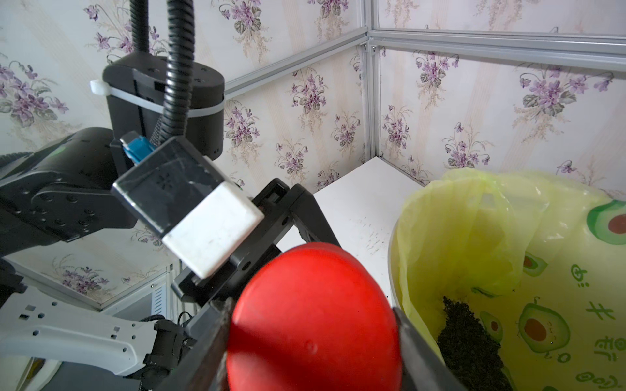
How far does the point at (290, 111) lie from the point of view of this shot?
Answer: 65.1 cm
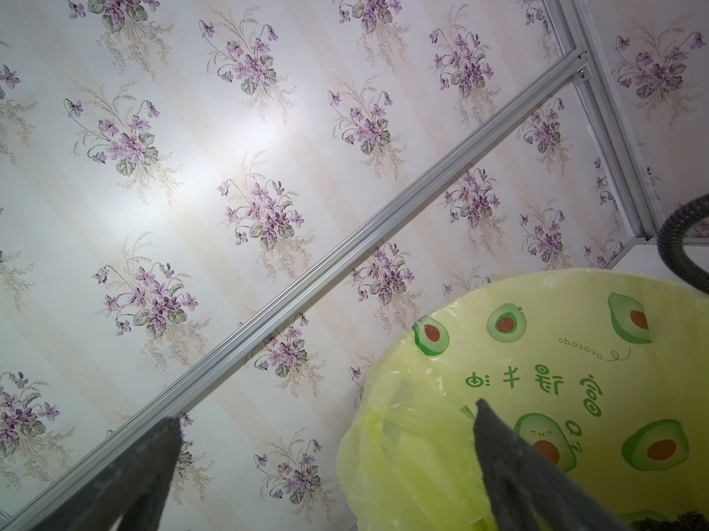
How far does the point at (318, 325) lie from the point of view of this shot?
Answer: 51.8 cm
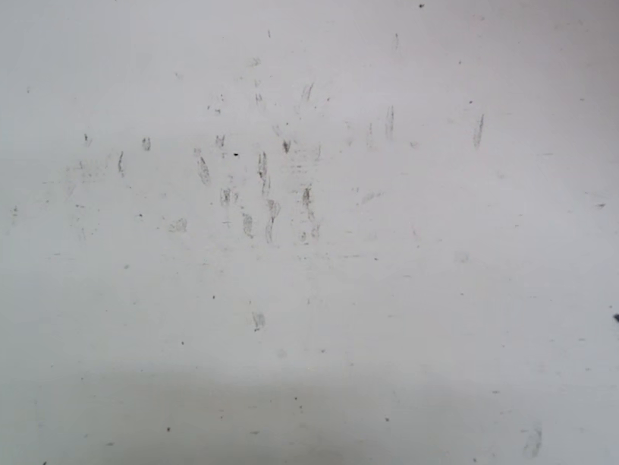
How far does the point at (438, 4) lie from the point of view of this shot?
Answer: 27.6 cm
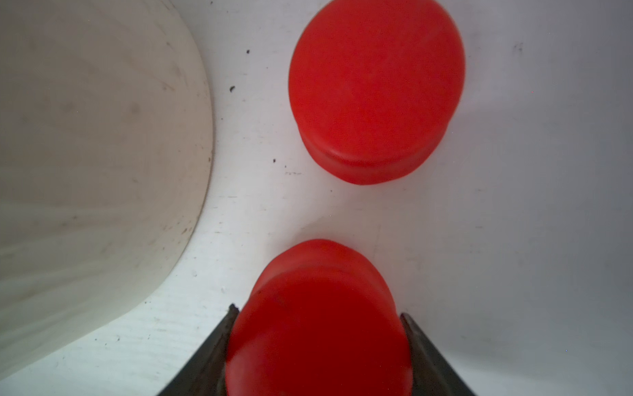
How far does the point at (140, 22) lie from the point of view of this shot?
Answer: 9.0 cm
